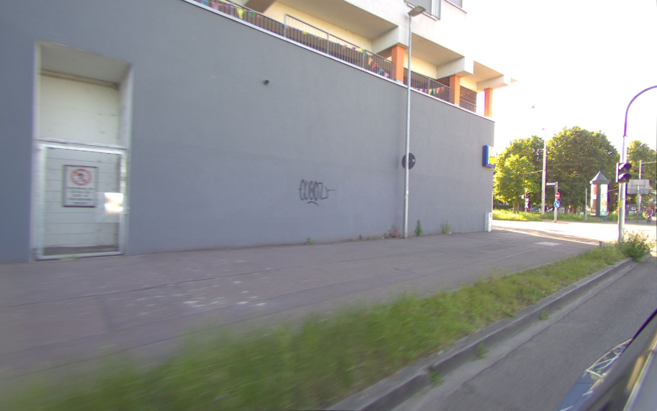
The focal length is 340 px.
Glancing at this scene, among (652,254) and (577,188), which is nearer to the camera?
(652,254)

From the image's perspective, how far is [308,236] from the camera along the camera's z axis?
1003 cm

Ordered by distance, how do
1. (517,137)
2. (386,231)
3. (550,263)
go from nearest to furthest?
(550,263), (386,231), (517,137)

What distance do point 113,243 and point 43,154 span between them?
2.43 meters

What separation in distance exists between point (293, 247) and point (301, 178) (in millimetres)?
2091

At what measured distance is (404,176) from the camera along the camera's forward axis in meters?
12.8

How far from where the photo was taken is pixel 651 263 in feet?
29.4

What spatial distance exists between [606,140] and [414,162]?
5461 centimetres

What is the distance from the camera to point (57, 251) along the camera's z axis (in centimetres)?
679

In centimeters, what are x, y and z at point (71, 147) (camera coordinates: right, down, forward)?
(-493, -102, 663)

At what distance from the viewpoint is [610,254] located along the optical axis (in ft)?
29.2

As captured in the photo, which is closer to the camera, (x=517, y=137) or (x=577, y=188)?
(x=577, y=188)

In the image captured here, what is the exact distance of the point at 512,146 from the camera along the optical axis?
54.8 m

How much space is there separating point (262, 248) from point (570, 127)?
57.3 m

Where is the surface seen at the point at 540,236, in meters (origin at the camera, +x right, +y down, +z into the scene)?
(9.13, 1.42, 14.34)

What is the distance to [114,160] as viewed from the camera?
847 cm

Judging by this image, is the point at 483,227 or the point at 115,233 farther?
the point at 483,227

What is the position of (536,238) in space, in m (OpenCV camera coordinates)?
(8.50, 1.42, 13.61)

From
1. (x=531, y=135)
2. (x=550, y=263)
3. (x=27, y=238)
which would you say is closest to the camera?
(x=27, y=238)

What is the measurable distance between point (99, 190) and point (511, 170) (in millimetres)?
50160

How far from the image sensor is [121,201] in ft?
23.6

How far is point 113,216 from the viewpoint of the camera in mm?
8460

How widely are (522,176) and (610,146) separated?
661 inches
